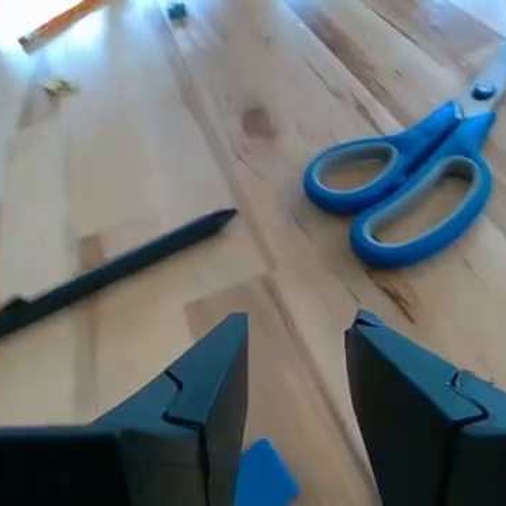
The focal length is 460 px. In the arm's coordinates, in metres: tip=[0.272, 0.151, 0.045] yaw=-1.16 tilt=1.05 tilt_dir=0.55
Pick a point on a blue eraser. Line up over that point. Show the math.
Blue eraser: pixel (263, 471)
Spot straight below the gripper: (332, 414)
Gap right in the image ≈ -0.023 m
Gap up in the image ≈ -0.017 m
Image right, in the arm's axes = (cos(yaw), sin(yaw)) = (cos(-1.16), sin(-1.16)) = (0.399, -0.917)
Image up, in the arm's axes = (-sin(yaw), cos(yaw)) = (0.917, 0.399)
Move = gap right × image right + gap up × image up = -0.023 × (0.399, -0.917) + (-0.017) × (0.917, 0.399) = (-0.025, 0.014) m
Target = tip + move = (0.272, 0.151) + (-0.025, 0.014) = (0.247, 0.165) m
Length of the move = √((-0.025)² + 0.014²) = 0.029 m
Lined up before moving (within 0.02 m)? 0.029 ≥ 0.02, so no
